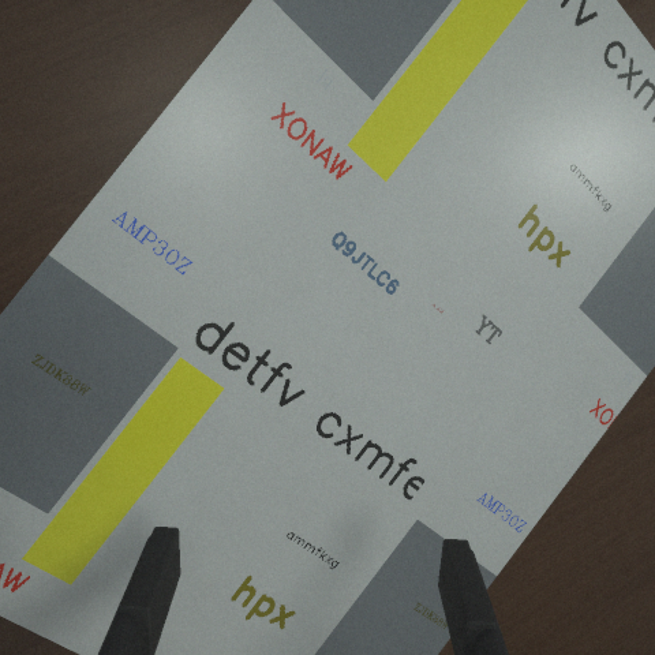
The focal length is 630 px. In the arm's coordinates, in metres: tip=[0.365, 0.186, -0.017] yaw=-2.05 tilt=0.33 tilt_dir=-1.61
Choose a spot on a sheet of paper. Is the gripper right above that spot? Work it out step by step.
Sheet of paper: pixel (326, 329)
Spot straight below the gripper: (266, 477)
Gap right in the image ≈ 0.020 m
Gap up in the image ≈ 0.053 m
Image right, in the arm's axes = (cos(yaw), sin(yaw)) = (cos(-2.05), sin(-2.05)) = (-0.461, -0.887)
Image up, in the arm's axes = (-sin(yaw), cos(yaw)) = (0.887, -0.461)
Move = gap right · image right + gap up · image up = 0.020 · (-0.461, -0.887) + 0.053 · (0.887, -0.461) = (0.038, -0.042) m
Goal = tip + move = (0.365, 0.186) + (0.038, -0.042) = (0.403, 0.144) m
Distance to move = √(0.038² + (-0.042)²) = 0.057 m
Lined up (within 0.02 m)? 0.057 ≥ 0.02, so no
